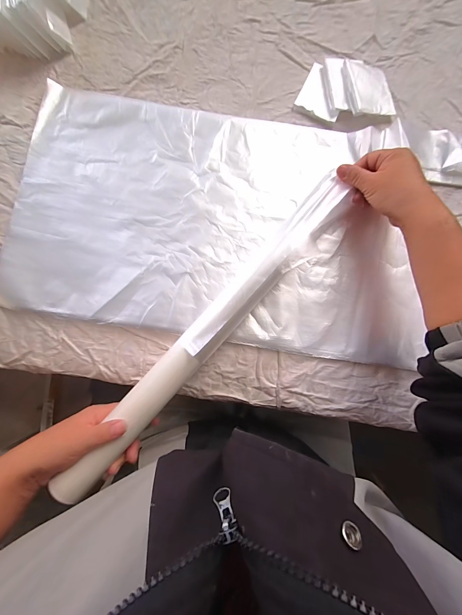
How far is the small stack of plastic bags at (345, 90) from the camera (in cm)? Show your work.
Edges: (294, 102), (391, 92)
Real size ≈ 13.7 cm
Size in pixels = √((391 − 294)² + (102 − 92)²) = 98 px
Focal length ≈ 280 px
Distance = focal length × real size / size in pixels = 280 × 13.7 / 98 = 39.1 cm
